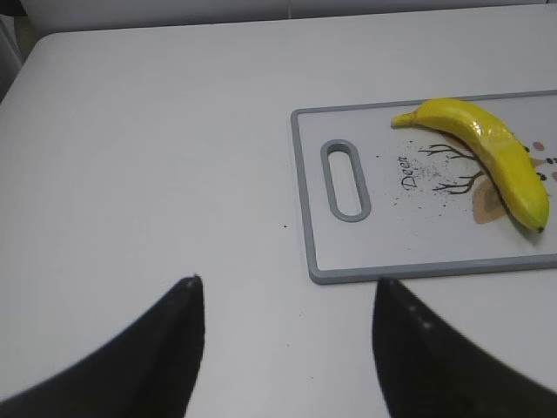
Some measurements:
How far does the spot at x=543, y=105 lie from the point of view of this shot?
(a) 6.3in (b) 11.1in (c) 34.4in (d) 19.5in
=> (d)
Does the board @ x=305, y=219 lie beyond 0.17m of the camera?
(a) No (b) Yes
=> (b)
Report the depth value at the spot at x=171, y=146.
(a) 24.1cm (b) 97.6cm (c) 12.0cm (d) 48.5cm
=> (d)
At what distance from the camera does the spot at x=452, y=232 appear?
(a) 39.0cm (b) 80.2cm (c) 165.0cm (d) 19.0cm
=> (a)
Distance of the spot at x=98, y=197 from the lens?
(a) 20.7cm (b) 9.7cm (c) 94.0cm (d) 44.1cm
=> (d)
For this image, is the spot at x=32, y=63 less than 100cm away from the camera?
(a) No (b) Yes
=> (b)
